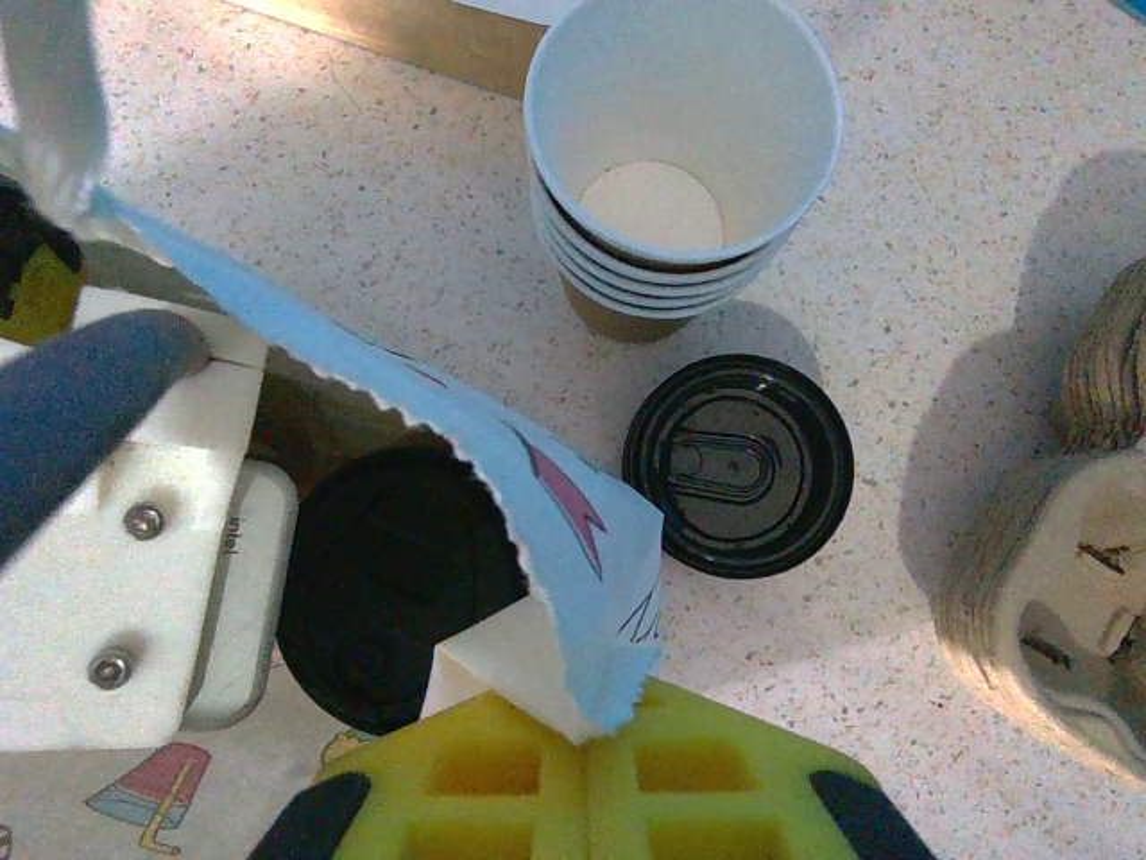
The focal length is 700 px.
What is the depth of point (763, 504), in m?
0.295
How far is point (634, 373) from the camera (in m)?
0.326
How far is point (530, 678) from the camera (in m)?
0.075
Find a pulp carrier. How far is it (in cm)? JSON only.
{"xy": [1075, 538], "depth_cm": 24.4}
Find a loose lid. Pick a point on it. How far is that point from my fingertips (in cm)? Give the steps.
Where the fingertips would meet: at (586, 697), depth ≈ 9.3 cm
Loose lid: at (738, 466), depth ≈ 29.5 cm
Ahead = object depth - fingertip depth = 29.5 - 9.3 = 20.2 cm
Right of the fingertips ≈ 6.7 cm
Down from the fingertips ≈ -2.2 cm
Total distance = √(ahead² + right² + down²) = √(20.2² + 6.7² + (-2.2)²) = 21.4 cm
